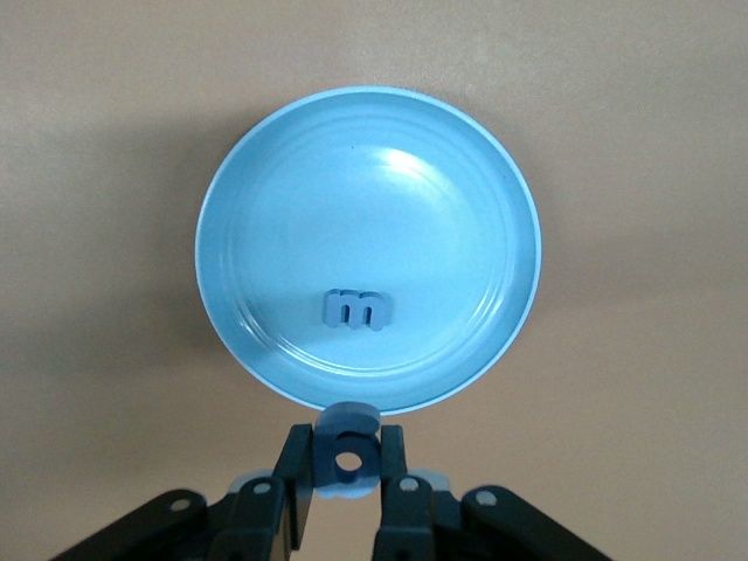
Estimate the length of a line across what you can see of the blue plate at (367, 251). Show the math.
Real size ≈ 19.5 cm
Opposite edges: (196, 250), (540, 250)
Size in the image = 540 - 196 = 344 px
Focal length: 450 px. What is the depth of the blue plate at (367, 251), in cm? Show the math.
Depth = focal length * real size / size in the image = 450 * 19.5 / 344 = 25.5 cm
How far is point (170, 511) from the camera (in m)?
0.105
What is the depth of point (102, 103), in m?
0.248
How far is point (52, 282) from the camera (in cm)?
28.1
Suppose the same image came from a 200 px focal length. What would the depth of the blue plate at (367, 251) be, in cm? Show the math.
Depth = focal length * real size / size in the image = 200 * 19.5 / 344 = 11.3 cm
